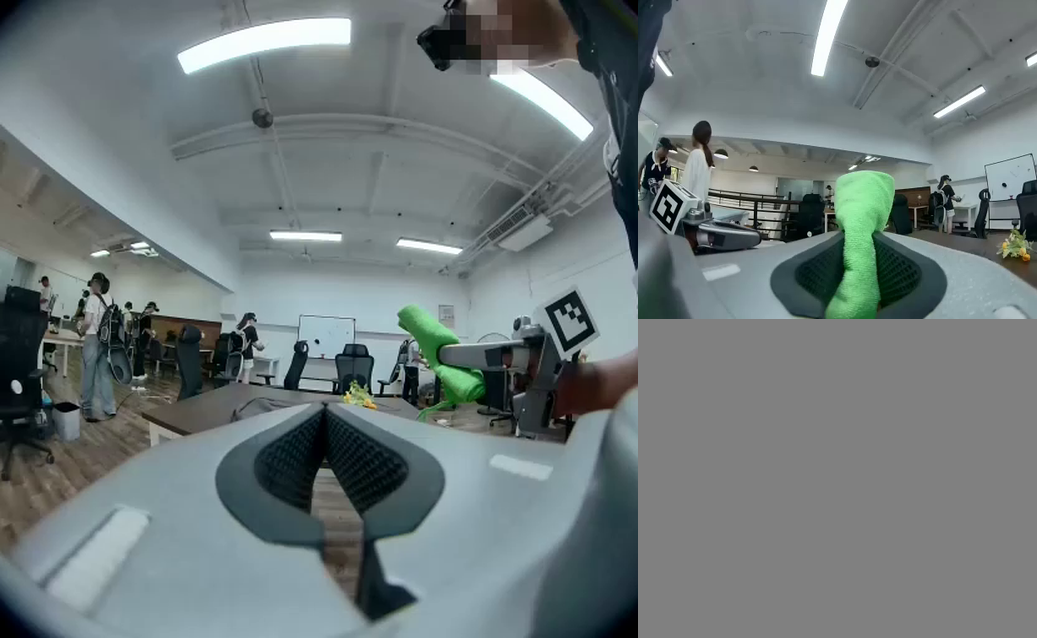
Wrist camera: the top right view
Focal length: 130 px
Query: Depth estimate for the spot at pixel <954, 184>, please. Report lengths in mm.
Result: 2692
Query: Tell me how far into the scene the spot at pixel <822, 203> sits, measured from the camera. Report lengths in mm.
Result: 2228
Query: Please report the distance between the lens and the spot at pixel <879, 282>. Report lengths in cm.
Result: 7.4
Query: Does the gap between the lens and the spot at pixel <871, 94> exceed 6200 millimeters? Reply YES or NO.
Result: NO
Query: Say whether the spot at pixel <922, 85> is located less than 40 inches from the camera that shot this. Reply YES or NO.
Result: NO
